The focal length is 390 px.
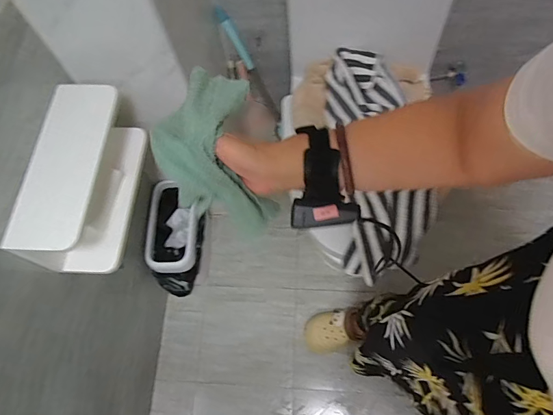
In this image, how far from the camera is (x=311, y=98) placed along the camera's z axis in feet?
3.223

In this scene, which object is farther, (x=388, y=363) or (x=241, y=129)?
(x=241, y=129)

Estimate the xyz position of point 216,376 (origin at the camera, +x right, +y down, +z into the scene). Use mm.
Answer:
(-191, 537, 1236)

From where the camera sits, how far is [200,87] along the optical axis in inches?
14.87

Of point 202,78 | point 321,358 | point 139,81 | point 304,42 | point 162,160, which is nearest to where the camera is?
point 202,78

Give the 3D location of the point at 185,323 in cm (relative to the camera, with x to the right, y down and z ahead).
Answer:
(-30.4, 38.6, 129.2)

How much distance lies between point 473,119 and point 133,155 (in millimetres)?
687

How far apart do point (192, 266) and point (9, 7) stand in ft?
2.412

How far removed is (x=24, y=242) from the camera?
0.615 m

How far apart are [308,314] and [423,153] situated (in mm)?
1021

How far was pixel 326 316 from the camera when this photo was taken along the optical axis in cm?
121.7

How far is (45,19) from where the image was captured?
647mm

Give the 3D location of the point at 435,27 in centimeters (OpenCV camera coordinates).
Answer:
(38.0, -43.0, 92.6)

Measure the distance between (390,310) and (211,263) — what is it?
750mm

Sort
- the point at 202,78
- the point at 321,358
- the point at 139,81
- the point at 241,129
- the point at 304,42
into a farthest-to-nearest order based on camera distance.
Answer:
the point at 241,129
the point at 321,358
the point at 304,42
the point at 139,81
the point at 202,78

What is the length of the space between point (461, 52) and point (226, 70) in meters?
0.751

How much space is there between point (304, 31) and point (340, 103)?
24.5 cm

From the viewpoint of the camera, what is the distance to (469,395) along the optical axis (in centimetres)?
55.1

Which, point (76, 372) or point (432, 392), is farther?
point (76, 372)

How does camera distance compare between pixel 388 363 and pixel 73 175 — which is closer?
pixel 73 175

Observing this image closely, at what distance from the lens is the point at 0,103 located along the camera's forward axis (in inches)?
23.32

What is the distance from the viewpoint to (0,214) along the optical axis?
0.595 m

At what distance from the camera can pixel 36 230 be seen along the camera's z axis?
0.637m
